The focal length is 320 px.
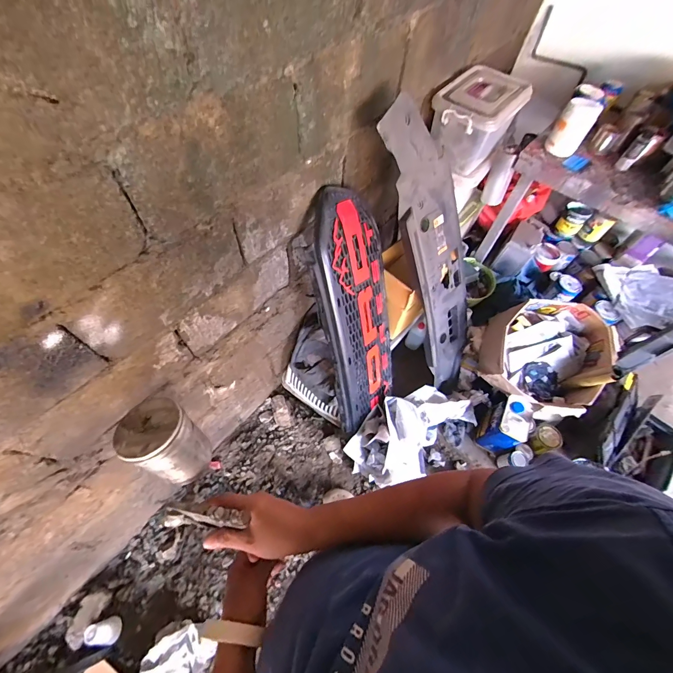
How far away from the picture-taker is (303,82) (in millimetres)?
678

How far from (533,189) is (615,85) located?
41.5 cm

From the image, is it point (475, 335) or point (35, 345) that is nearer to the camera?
point (35, 345)

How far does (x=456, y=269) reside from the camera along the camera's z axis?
1292 mm

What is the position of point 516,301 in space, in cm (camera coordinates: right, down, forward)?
(84.9, -16.4, 152.6)

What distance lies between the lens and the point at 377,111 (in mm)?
930

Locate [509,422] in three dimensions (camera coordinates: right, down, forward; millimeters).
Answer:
(660, 327, 1237)

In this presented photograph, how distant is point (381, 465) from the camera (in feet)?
4.340

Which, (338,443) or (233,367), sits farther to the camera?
(338,443)

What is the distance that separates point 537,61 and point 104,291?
6.341ft

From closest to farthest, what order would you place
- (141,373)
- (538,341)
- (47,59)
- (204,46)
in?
1. (47,59)
2. (204,46)
3. (141,373)
4. (538,341)

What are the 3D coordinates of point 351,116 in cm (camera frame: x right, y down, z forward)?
(3.9, -57.7, 84.9)

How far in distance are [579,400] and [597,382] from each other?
0.093m

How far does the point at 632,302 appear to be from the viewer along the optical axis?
1.389 m

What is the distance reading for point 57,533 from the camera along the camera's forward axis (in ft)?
2.991

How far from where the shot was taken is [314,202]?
0.962 metres

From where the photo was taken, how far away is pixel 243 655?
1.328 ft

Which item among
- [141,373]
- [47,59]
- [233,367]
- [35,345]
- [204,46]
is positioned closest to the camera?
[47,59]

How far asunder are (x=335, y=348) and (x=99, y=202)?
0.738 metres

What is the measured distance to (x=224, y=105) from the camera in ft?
1.907

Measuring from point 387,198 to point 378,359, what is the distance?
63.5 centimetres

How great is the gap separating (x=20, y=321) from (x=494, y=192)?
1.524 m

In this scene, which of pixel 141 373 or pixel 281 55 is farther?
pixel 141 373
